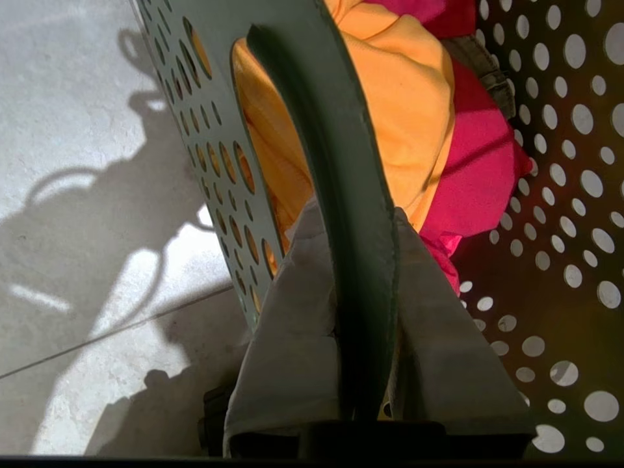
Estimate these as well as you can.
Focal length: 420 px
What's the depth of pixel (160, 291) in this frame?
48 centimeters
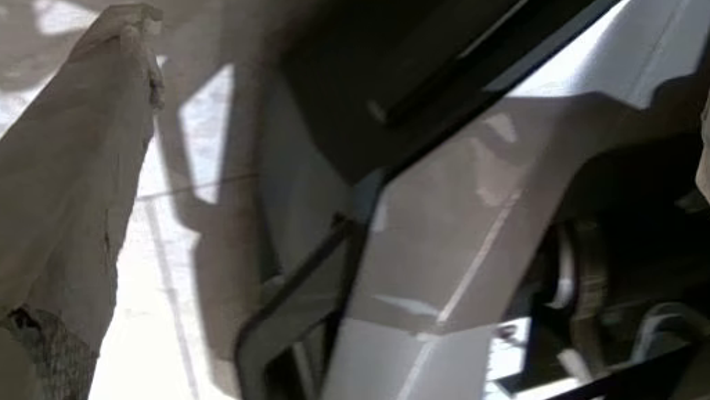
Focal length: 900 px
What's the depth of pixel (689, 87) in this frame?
41 centimeters
